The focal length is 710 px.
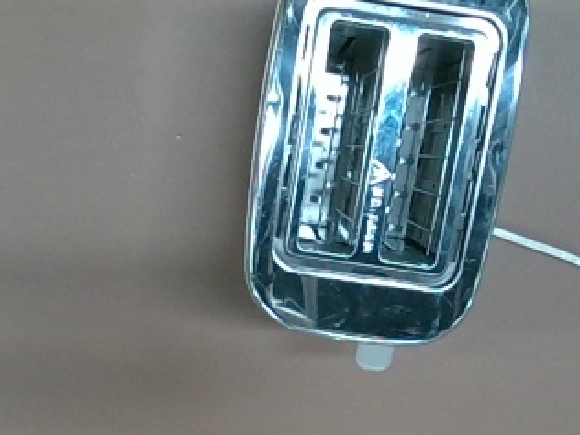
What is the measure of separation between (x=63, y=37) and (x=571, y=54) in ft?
1.405

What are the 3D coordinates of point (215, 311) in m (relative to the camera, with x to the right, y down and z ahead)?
(-0.067, 0.085, 0.632)

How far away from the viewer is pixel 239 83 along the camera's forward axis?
24.26 inches

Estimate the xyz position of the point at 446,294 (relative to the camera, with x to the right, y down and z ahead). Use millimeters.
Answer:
(99, 49, 451)

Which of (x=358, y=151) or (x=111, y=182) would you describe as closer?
(x=358, y=151)

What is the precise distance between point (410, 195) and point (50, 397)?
1.217ft

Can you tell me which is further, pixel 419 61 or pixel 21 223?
pixel 21 223

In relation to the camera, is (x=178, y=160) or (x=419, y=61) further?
(x=178, y=160)

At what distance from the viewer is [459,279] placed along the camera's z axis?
17.80 inches

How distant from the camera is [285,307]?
0.449 metres

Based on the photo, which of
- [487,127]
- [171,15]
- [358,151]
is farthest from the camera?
[171,15]

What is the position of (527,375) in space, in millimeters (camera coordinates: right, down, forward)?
(219, 145, 646)

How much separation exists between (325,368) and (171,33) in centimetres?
32.0

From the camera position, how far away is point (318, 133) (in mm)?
541

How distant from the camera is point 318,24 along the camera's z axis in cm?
43.6

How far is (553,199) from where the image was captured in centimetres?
63.2

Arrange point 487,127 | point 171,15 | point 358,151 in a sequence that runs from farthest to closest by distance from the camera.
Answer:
1. point 171,15
2. point 358,151
3. point 487,127

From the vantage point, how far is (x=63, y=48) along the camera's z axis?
0.609 meters

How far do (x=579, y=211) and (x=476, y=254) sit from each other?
0.746 ft

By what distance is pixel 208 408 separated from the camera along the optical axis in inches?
25.19

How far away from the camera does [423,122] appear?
0.535 m

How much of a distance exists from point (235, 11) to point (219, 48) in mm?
33

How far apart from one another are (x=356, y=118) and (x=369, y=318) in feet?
0.474
